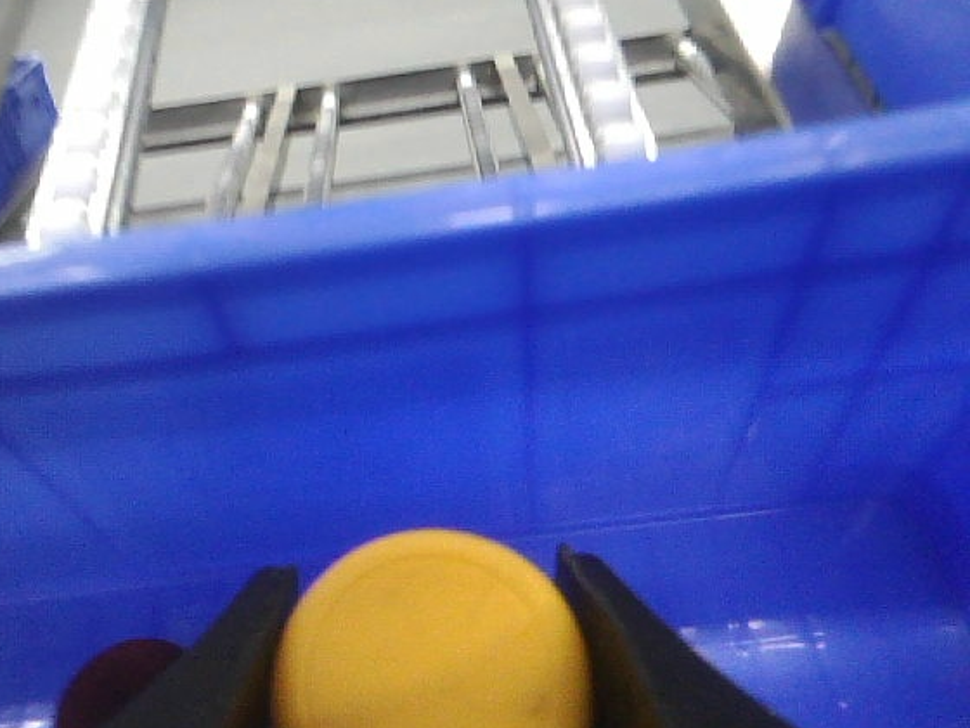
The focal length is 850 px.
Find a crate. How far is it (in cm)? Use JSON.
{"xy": [686, 366], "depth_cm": 20.9}
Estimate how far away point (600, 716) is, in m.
0.093
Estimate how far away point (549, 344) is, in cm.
19.8
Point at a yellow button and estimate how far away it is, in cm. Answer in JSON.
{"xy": [433, 692], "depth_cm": 9.5}
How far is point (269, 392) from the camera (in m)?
0.204
